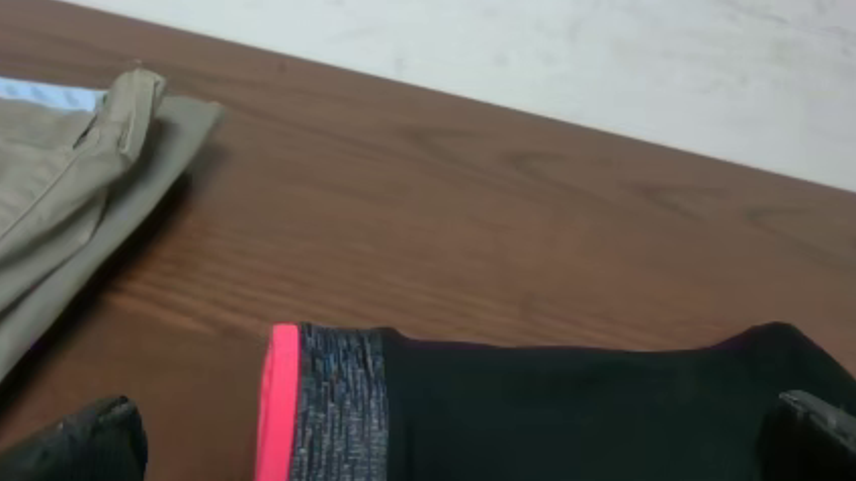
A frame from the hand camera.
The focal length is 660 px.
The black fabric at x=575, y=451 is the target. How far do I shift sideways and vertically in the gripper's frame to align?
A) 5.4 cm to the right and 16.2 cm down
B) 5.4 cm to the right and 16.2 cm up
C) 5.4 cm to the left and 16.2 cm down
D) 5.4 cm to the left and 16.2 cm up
A

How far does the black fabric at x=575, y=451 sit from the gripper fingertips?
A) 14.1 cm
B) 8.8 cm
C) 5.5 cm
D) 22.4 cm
D

